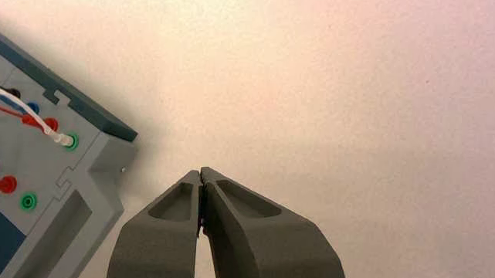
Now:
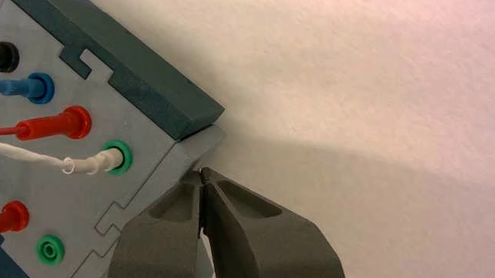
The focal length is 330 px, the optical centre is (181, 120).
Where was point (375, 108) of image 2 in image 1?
[186, 112]
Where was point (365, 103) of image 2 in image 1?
[181, 110]
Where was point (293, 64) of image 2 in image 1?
[141, 94]
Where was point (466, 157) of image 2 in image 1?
[234, 130]
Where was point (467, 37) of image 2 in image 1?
[222, 70]
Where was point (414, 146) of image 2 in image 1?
[208, 129]
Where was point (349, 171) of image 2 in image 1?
[178, 149]
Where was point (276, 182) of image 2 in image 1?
[139, 164]
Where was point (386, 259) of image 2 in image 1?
hidden
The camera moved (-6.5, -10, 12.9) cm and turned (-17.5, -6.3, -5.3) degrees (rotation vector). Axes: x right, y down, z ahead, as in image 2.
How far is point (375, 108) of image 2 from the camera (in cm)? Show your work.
In image 1: (186, 112)
Lens distortion: small
With the camera's turn undone = (186, 112) rotated by (17.5, 6.3, 5.3) degrees = (230, 9)
Parallax in x = 230 - 375 = -145 px
Pixels from centre = 230 - 181 = 49 px
Depth = (focal length * move right - pixels from centre * move ahead) / parallax = (330 * (-6.5) - 49 * 12.9) / (-145) = (-2145 - 632.1) / (-145) = -2777.1 / (-145) = 19.2 cm
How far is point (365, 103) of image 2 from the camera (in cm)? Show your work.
In image 1: (181, 110)
Lens distortion: small
With the camera's turn undone = (181, 110) rotated by (17.5, 6.3, 5.3) degrees = (225, 6)
Parallax in x = 225 - 365 = -140 px
Pixels from centre = 225 - 181 = 44 px
Depth = (focal length * move right - pixels from centre * move ahead) / parallax = (330 * (-6.5) - 44 * 12.9) / (-140) = (-2145 - 567.6) / (-140) = -2712.6 / (-140) = 19.4 cm
